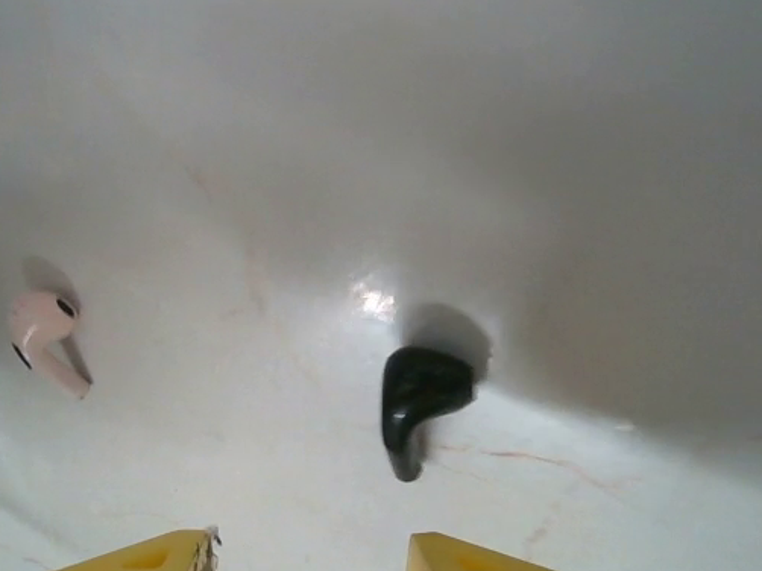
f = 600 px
From the camera's view, the pale pink earbud at (40,318) is on which side of the black earbud at (422,406): right or left?
=> left
Project the centers of the black earbud at (422,406) and the pale pink earbud at (40,318) onto the image's horizontal axis. Which end of the resulting interval, left or right, comes from the black earbud at (422,406)?
=> right
